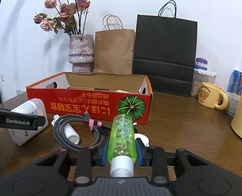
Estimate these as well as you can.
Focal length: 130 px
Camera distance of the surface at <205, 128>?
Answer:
0.282m
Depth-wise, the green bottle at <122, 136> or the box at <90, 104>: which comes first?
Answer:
the green bottle
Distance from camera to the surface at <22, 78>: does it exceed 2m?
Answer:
no
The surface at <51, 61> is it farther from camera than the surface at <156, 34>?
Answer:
yes
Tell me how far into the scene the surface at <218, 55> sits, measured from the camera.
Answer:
0.511m
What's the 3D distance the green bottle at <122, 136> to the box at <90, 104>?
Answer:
0.180m
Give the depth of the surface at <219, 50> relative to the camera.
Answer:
0.501m
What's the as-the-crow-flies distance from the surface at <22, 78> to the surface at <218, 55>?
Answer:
1.496m
